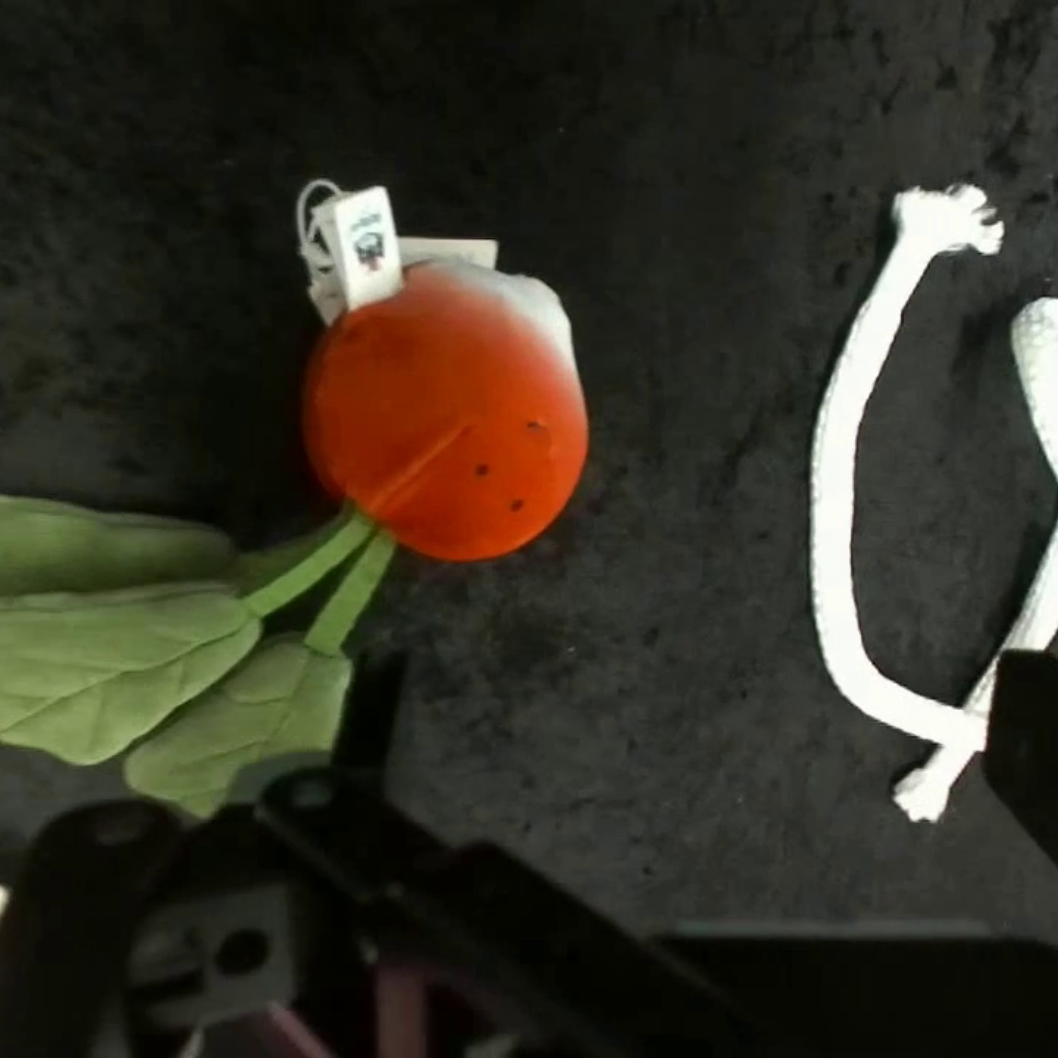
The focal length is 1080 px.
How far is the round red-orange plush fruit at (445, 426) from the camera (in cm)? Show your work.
Real size ≈ 7.6 cm
Edges: (445, 262), (445, 559)
Size in the image = 559 - 262 = 297 px
Depth = focal length · real size / size in the image = 1080 · 7.6 / 297 = 27.6 cm
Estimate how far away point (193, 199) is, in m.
0.29
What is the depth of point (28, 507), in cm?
28.6
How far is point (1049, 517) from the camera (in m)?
0.42
